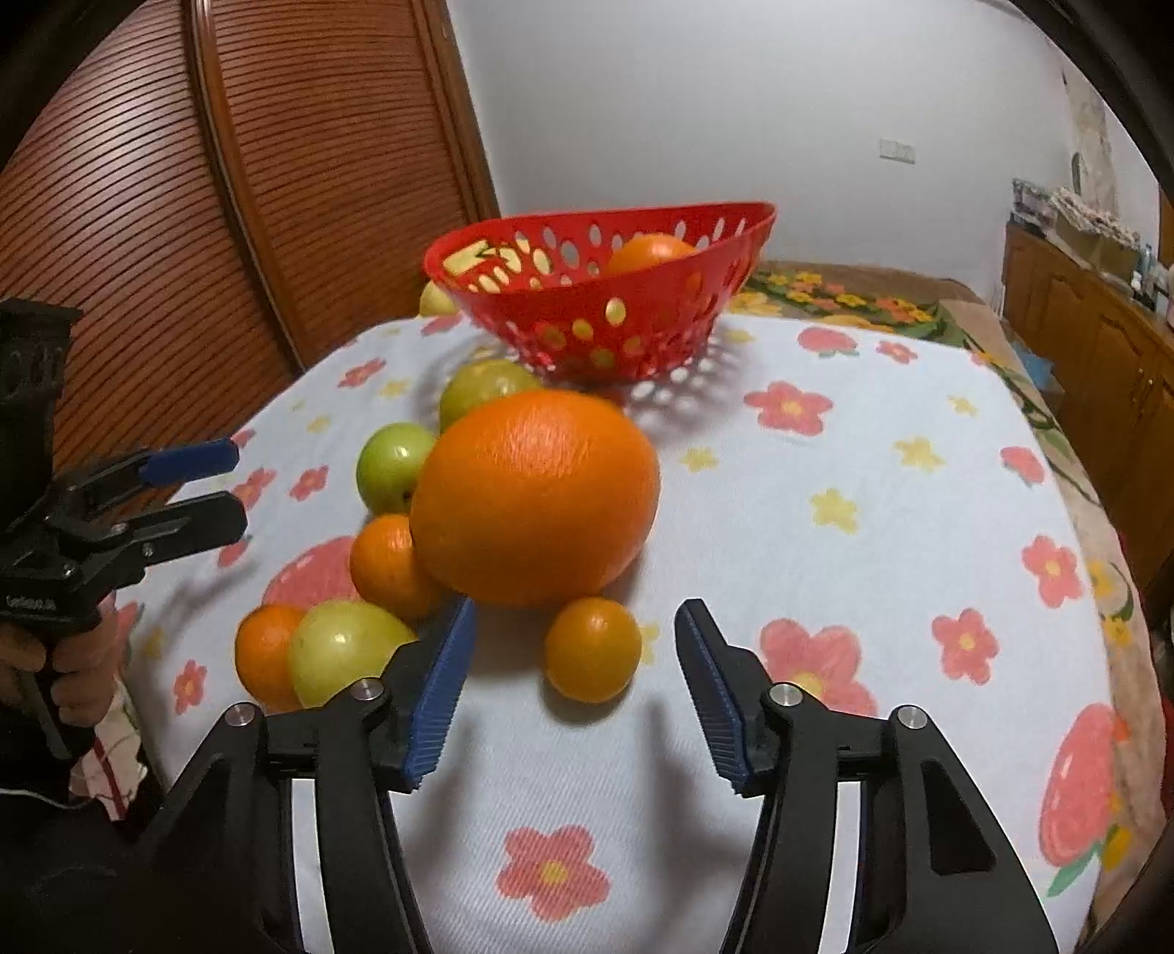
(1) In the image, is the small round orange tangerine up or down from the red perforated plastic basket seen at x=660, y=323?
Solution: Down
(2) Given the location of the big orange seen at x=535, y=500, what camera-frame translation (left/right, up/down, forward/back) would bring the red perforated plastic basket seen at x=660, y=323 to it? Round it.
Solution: 0.06 m to the left, 0.09 m down, 0.10 m back
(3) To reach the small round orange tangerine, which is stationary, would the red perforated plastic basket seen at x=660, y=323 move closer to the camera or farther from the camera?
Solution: Closer
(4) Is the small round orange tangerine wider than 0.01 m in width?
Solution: Yep
